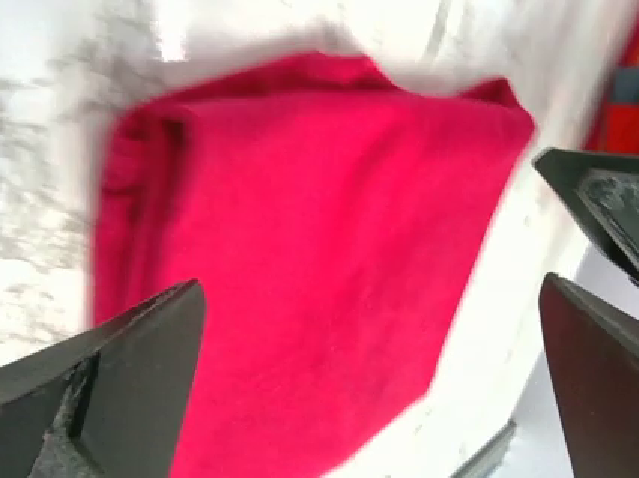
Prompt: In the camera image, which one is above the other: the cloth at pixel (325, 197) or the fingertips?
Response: The cloth at pixel (325, 197)

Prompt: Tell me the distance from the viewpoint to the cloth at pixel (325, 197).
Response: 22.3 cm

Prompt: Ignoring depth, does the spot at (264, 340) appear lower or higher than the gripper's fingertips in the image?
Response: Lower

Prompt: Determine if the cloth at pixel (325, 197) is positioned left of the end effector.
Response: Yes

